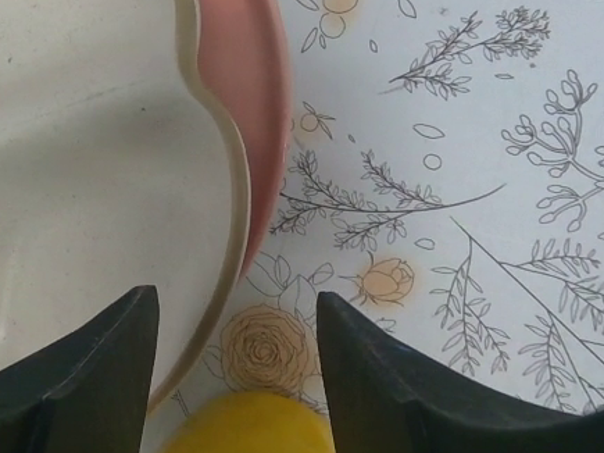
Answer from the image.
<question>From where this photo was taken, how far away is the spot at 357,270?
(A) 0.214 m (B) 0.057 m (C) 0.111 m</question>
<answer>A</answer>
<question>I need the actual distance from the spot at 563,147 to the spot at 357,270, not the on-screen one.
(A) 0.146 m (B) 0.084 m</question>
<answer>B</answer>
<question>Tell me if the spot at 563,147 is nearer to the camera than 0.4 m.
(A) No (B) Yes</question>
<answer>B</answer>
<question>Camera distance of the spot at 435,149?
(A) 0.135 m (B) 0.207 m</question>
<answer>B</answer>
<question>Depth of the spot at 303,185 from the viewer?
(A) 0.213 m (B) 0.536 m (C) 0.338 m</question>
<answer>A</answer>
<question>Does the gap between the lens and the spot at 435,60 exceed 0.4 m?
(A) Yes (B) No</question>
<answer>B</answer>
